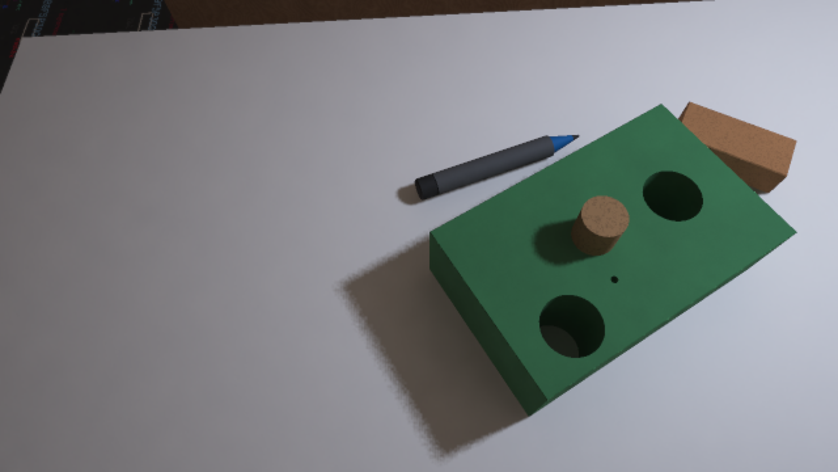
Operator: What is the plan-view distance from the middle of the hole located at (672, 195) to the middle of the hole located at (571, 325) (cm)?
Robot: 11.9 cm.
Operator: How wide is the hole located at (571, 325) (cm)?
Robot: 3.9 cm.
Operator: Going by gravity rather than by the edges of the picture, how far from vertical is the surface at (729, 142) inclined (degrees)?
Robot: 90°.
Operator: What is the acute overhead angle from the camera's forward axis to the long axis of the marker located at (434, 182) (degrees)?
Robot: 71°.
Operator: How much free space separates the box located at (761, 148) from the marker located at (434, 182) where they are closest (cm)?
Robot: 7.1 cm.
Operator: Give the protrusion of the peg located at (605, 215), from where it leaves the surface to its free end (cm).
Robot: 2.7 cm.
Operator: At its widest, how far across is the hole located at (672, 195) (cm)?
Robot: 3.9 cm.
